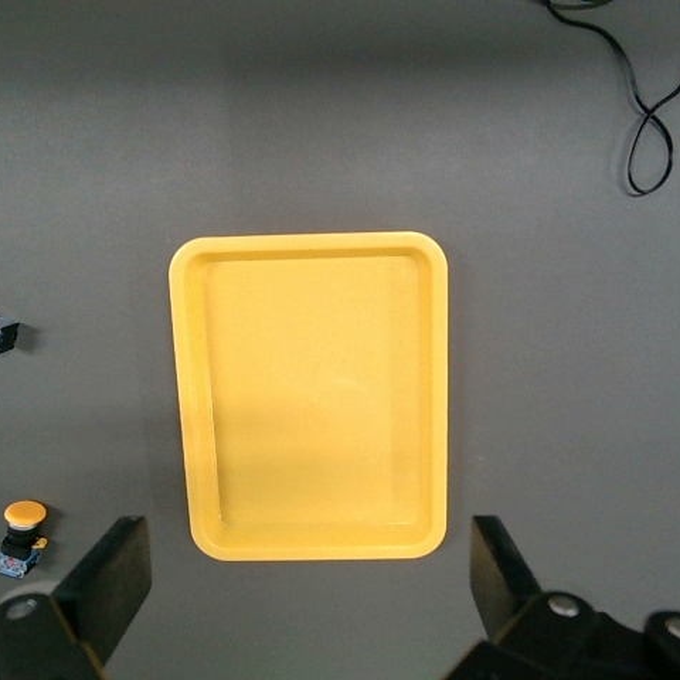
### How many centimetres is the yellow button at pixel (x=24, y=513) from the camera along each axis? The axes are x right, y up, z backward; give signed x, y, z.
-33.3, -18.4, -58.2

